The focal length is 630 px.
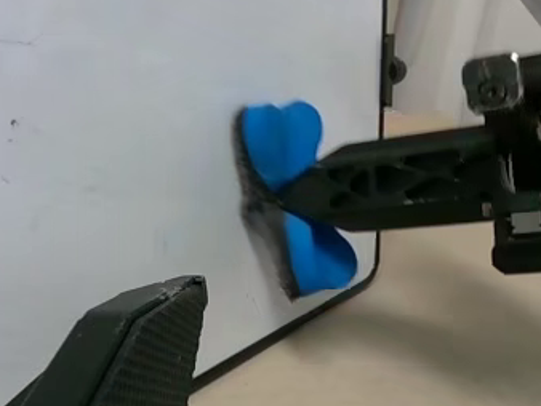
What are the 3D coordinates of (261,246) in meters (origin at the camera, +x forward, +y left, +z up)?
(0.227, 0.003, -0.016)

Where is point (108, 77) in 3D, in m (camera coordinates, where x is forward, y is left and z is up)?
(0.167, 0.040, 0.031)

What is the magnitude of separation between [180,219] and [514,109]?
101 millimetres

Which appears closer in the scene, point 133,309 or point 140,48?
point 133,309

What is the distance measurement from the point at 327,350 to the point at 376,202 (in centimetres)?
8.3

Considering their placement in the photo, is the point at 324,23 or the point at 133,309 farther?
the point at 324,23

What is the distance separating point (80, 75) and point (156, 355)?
9.8 centimetres

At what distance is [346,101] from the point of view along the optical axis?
0.847 feet

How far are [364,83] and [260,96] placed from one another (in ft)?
0.23

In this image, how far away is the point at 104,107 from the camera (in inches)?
6.58

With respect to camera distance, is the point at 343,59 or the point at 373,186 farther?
the point at 343,59

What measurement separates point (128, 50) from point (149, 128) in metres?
0.02

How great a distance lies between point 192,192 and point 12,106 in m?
0.06

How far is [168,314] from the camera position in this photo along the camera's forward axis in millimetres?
88

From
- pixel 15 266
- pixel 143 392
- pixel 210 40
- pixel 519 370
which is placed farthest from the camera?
pixel 519 370

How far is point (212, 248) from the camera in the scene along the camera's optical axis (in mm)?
206

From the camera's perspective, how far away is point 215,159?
7.98 inches

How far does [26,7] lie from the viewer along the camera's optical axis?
5.84 inches

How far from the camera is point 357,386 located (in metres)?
0.23

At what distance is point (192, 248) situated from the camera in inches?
7.85

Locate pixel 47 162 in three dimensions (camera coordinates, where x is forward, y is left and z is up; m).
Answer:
(0.156, 0.052, 0.009)

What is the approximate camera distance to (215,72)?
19.8 centimetres

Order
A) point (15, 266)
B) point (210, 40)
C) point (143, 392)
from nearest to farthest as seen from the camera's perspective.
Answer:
1. point (143, 392)
2. point (15, 266)
3. point (210, 40)
